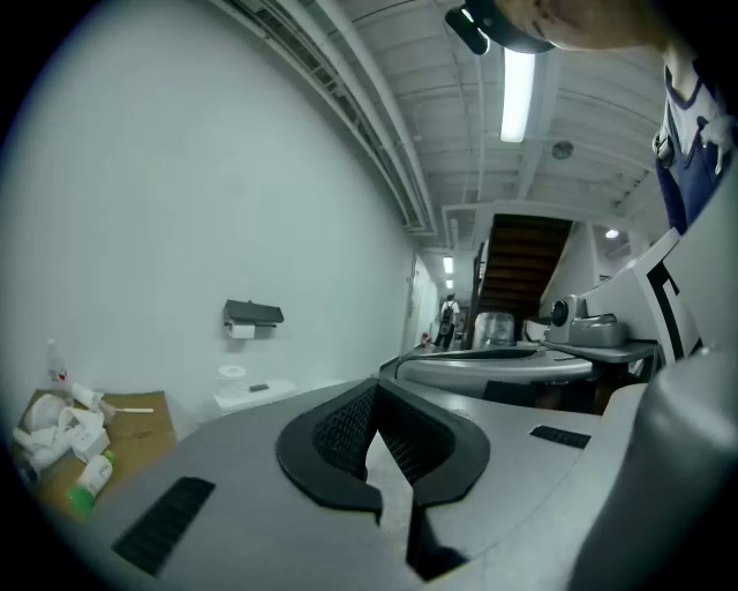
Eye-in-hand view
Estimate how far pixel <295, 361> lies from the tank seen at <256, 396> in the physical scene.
The 3D distance between the tank seen at <256, 396> and pixel <295, 361> comes to 0.49 m.
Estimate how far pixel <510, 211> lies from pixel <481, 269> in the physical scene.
The 3D distance between pixel <481, 269> and pixel <510, 211> comes to 1.58 m.
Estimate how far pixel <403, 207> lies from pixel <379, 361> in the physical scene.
The 3D distance between pixel <379, 361> and pixel <403, 207> comes to 2.05 m.
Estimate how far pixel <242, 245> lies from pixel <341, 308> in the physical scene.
The 3D distance between pixel <341, 308> and pixel <242, 245> comes to 0.90 m.
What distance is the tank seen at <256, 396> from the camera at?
The distance from the camera to the tank seen at <256, 396> is 0.56 m.
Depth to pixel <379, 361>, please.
The depth of pixel <379, 361> is 2.26 m.
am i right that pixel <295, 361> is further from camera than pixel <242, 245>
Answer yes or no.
Yes
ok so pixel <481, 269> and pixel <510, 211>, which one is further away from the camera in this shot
Seen from the camera, of pixel <481, 269> and pixel <510, 211> the further one is pixel <481, 269>.
